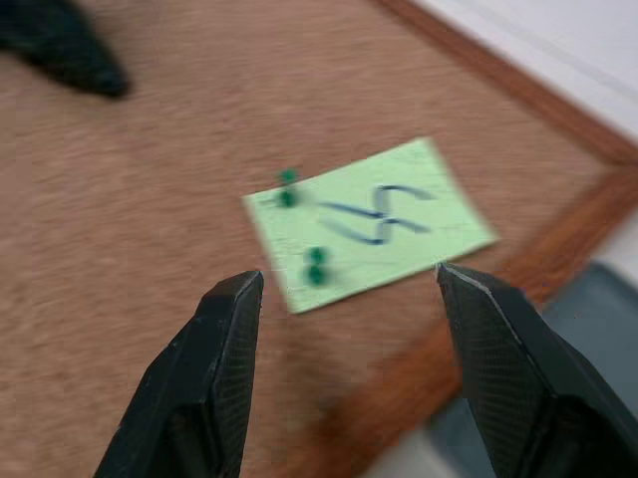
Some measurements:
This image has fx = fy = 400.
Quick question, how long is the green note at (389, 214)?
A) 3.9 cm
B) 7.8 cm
B) 7.8 cm
